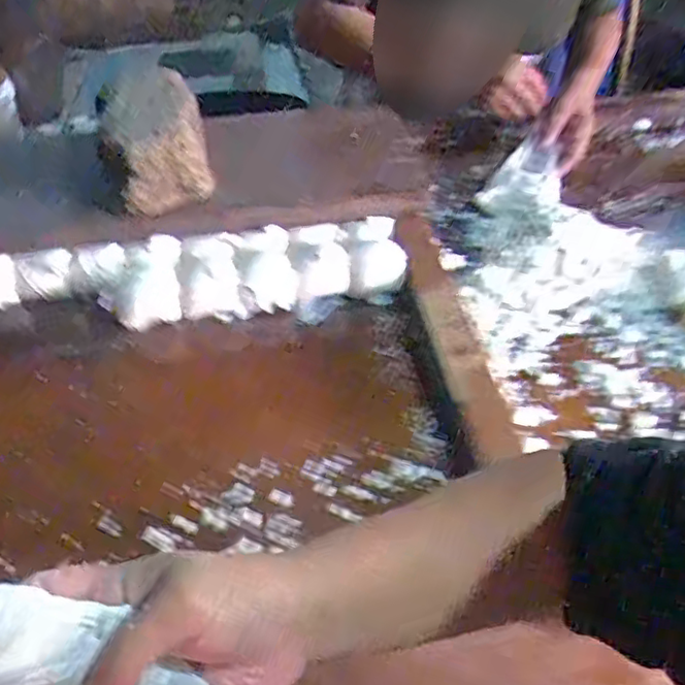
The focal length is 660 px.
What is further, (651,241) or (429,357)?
(651,241)

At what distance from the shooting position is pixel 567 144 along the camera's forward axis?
2.795 ft

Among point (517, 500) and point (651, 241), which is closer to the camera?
point (517, 500)

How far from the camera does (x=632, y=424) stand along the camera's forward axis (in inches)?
21.91

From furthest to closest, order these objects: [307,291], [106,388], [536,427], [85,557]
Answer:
1. [307,291]
2. [106,388]
3. [536,427]
4. [85,557]

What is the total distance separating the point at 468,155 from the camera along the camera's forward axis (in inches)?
32.88

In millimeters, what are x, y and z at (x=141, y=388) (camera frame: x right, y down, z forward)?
(-184, 42, 608)

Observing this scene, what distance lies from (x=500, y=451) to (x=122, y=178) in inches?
17.72

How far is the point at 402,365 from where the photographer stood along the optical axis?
59.6 centimetres

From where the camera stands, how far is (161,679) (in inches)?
10.26

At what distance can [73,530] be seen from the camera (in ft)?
1.633

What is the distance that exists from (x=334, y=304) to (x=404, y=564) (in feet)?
1.219

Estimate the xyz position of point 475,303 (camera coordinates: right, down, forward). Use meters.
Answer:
(0.132, -0.038, 0.659)

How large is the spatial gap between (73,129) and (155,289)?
0.589 ft

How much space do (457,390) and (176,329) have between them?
277 mm

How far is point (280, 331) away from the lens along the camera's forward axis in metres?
0.657

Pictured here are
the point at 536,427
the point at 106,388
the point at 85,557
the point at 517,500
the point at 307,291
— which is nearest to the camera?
the point at 517,500

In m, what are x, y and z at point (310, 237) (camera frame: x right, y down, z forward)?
(-0.034, -0.109, 0.689)

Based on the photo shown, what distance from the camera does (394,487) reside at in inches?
20.29

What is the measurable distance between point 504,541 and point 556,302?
0.384m

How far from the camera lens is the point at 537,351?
622 mm

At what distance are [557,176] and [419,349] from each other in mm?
346

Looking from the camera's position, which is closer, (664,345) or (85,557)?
(85,557)
